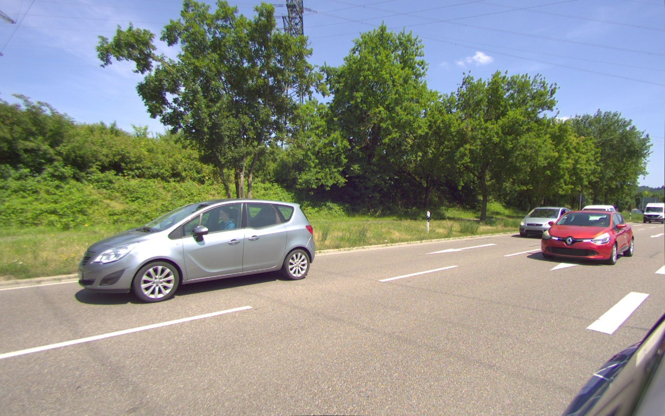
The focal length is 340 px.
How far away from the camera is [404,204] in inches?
1336

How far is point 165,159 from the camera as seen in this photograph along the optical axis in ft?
69.1

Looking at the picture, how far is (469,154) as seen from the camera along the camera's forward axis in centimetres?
2413

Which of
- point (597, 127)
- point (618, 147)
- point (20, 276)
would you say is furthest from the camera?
point (597, 127)

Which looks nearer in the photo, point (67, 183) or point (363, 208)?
point (67, 183)

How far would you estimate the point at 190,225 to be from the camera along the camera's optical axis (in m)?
5.73

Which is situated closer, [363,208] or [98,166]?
[98,166]

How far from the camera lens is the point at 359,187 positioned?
27002mm

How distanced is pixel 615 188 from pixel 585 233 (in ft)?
217

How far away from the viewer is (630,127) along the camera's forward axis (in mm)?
40993

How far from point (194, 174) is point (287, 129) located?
35.5 feet

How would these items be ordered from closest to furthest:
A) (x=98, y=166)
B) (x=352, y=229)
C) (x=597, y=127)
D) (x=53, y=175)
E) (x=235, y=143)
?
(x=235, y=143)
(x=352, y=229)
(x=53, y=175)
(x=98, y=166)
(x=597, y=127)

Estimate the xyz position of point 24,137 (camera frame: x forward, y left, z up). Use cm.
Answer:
(1564, 1380, 290)

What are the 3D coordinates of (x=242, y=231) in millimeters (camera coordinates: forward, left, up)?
(6172, 1543, -478)

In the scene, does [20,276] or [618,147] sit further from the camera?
[618,147]

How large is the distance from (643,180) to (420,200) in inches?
1988

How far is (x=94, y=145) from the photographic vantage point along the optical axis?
19183 millimetres

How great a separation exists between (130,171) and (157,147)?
371 cm

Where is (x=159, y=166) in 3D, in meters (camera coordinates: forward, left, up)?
(20.65, 10.12, 2.17)

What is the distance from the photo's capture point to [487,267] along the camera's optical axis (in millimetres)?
8533

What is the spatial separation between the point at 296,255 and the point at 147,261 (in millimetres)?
2709

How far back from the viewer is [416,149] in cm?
2463

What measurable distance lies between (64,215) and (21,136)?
4.98m
